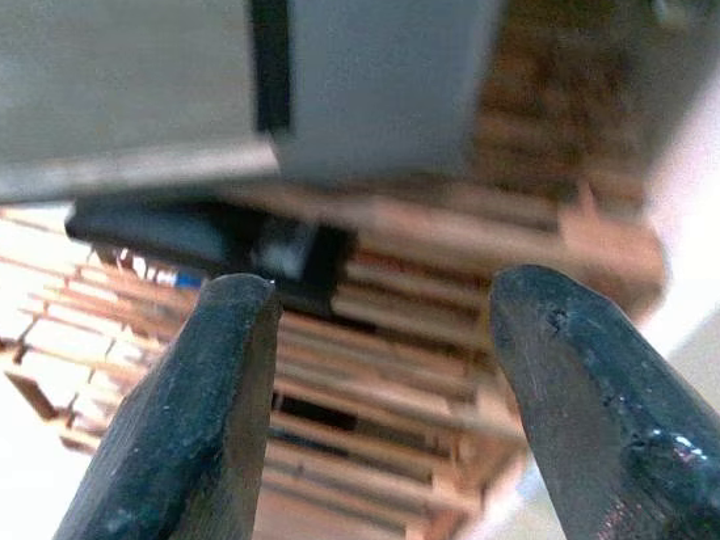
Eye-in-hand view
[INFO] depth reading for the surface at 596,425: 0.07 metres
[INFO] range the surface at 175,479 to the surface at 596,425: 0.05 metres
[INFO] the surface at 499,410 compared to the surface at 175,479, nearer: the surface at 175,479
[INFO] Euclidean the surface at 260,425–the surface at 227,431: 0.02 metres
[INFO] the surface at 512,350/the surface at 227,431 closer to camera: the surface at 227,431
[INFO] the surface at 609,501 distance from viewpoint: 0.06 metres
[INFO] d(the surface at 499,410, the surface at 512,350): 0.35 metres
